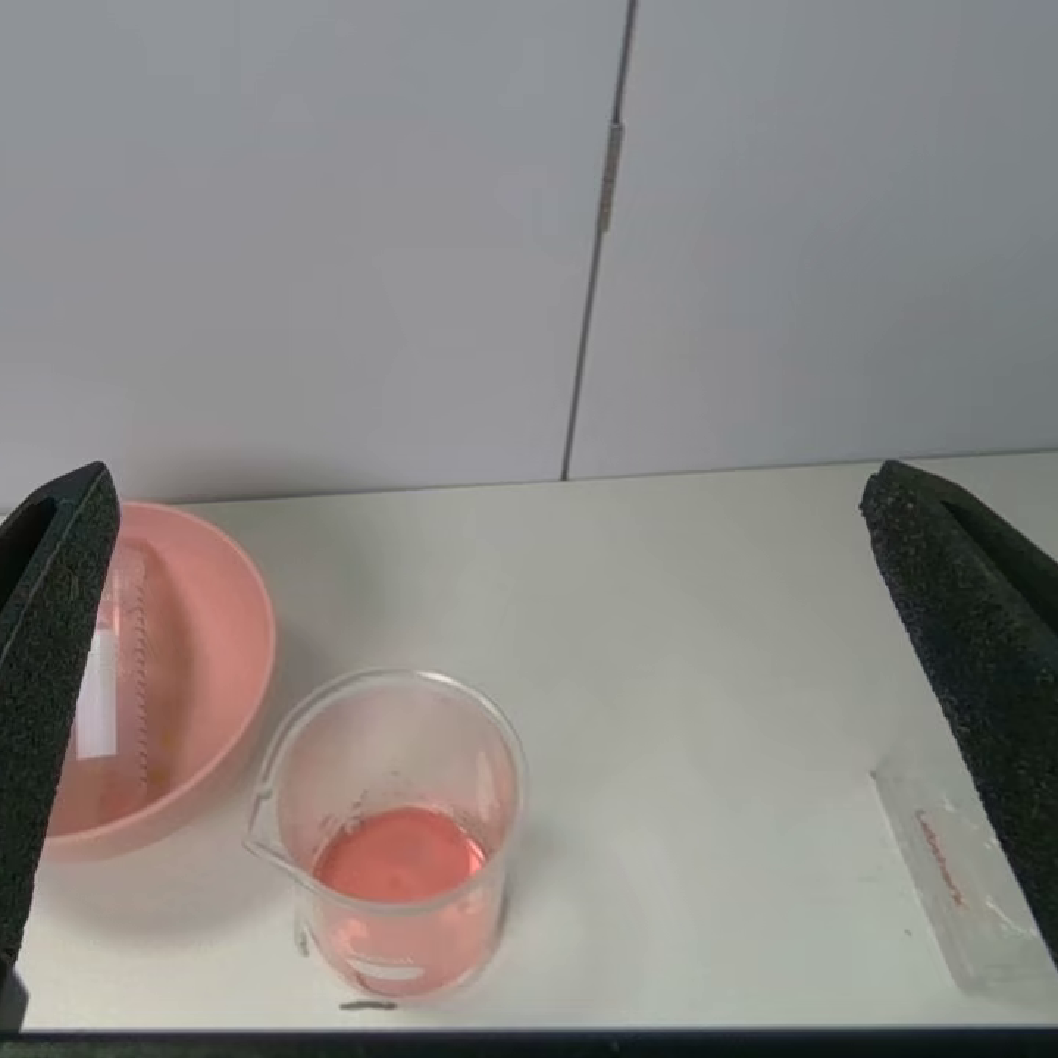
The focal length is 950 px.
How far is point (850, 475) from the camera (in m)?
0.506
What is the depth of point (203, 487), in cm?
49.4
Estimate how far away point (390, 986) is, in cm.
33.5
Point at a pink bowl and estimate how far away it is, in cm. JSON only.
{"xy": [210, 604], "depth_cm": 41.0}
